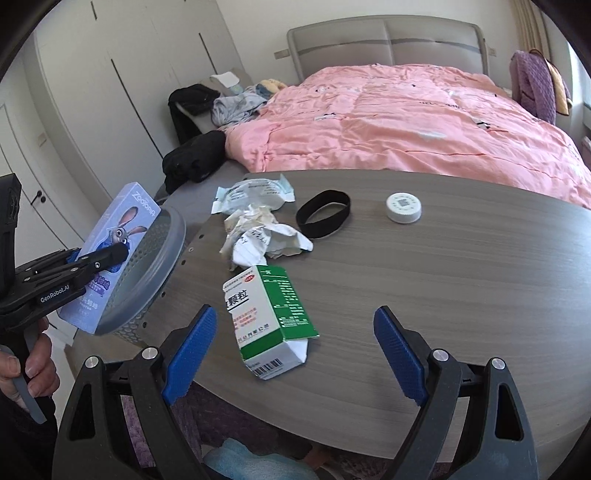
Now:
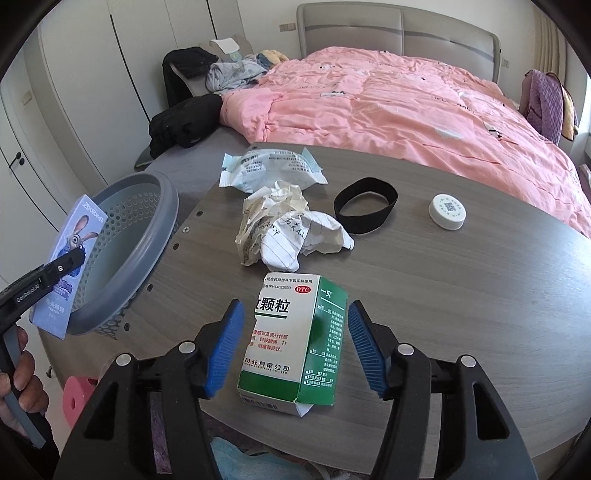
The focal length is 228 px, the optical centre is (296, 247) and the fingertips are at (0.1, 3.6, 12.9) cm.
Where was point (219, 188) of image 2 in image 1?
[214, 215]
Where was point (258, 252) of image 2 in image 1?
[233, 258]
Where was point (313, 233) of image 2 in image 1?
[277, 241]
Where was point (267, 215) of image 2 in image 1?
[242, 231]
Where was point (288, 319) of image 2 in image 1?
[250, 299]
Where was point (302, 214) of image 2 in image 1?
[264, 226]
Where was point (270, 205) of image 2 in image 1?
[243, 223]
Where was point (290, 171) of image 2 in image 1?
[265, 195]
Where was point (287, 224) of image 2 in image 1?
[253, 235]
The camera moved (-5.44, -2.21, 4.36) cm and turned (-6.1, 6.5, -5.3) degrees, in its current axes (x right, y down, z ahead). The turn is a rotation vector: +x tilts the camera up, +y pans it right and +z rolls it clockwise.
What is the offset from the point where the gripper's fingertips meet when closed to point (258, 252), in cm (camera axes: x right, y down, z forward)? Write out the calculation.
Same point in image 1: (233, 258)
Lens distortion: small
Without the rotation = (233, 258) rotated by (6.1, -6.5, 5.3) degrees = (204, 226)
Parallax in x = 204 - 258 = -54 px
Pixels from centre = 204 - 296 = -92 px
Depth = (focal length * move right - pixels from centre * move ahead) / parallax = (228 * (-5.44) - (-92) * 4.36) / (-54) = (-1240.32 - (-401.12)) / (-54) = -839.2 / (-54) = 15.5 cm
Right of the camera = (x - centre x) * depth / focal length = (258 - 296) * 15.5 / 228 = -2.6 cm
Down from the camera = (y - centre y) * depth / focal length = (252 - 247) * 15.5 / 228 = 0.3 cm
From the fingertips = (right, down, depth) - fingertips = (-2.6, 0.3, 15.5) - (0.1, 3.6, 12.9) = (-2.7, -3.3, 2.6) cm
Is that point where the fingertips would close? no
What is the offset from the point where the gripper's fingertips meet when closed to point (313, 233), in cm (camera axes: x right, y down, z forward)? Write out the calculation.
Same point in image 1: (277, 241)
Lens distortion: small
Without the rotation = (277, 241) rotated by (6.1, -6.5, 5.3) degrees = (252, 213)
Parallax in x = 252 - 313 = -61 px
Pixels from centre = 252 - 296 = -44 px
Depth = (focal length * move right - pixels from centre * move ahead) / parallax = (228 * (-5.44) - (-44) * 4.36) / (-61) = (-1240.32 - (-191.84)) / (-61) = -1048.48 / (-61) = 17.2 cm
Right of the camera = (x - centre x) * depth / focal length = (313 - 296) * 17.2 / 228 = 1.3 cm
Down from the camera = (y - centre y) * depth / focal length = (233 - 247) * 17.2 / 228 = -1.1 cm
From the fingertips = (right, down, depth) - fingertips = (1.3, -1.1, 17.2) - (0.1, 3.6, 12.9) = (1.2, -4.7, 4.3) cm
Is that point where the fingertips would close? no
